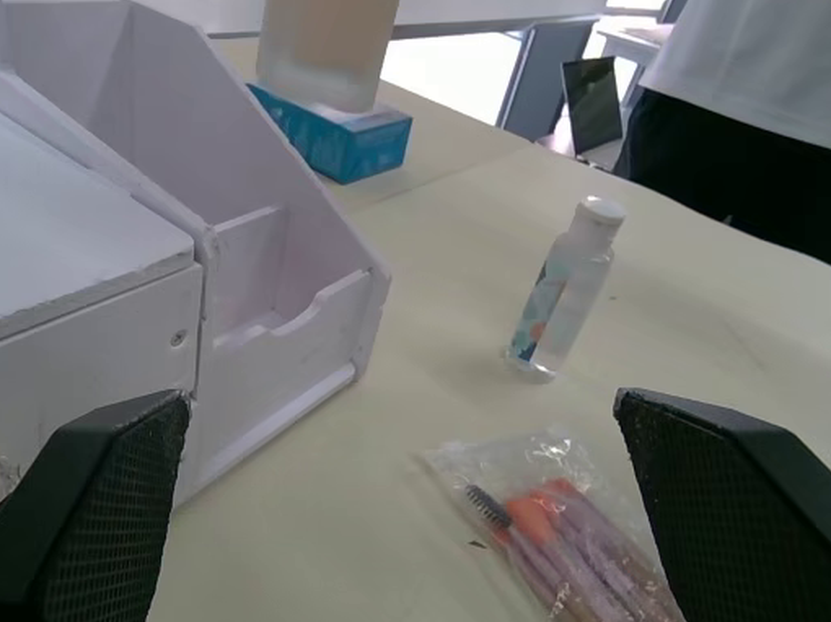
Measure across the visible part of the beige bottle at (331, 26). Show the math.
True span ≈ 9.8 cm
Edges: (265, 16), (389, 35)
Span in the image = √((389 − 265)² + (35 − 16)²) = 125 px
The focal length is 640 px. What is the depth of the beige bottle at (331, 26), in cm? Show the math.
Distance = focal length × true span / span in the image = 640 × 9.8 / 125 = 50.2 cm
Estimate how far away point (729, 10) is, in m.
0.814
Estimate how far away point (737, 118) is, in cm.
83.2
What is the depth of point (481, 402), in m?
0.338
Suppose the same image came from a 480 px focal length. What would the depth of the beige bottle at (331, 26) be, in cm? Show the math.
Distance = focal length × true span / span in the image = 480 × 9.8 / 125 = 37.6 cm
